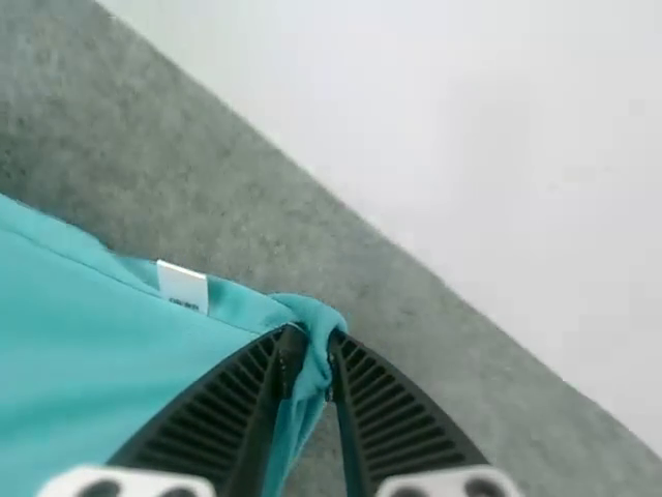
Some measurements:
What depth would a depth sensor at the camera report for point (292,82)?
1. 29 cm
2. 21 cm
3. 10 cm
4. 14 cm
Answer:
1.
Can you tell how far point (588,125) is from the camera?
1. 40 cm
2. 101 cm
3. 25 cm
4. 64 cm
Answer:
3.
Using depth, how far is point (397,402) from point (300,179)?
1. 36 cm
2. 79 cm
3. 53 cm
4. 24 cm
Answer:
4.
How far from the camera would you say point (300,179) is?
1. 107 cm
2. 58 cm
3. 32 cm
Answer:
3.
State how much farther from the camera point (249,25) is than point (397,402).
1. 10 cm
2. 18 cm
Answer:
2.
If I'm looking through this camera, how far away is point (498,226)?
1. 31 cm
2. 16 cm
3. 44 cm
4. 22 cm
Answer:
1.
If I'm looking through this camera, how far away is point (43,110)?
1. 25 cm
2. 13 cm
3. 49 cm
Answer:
1.
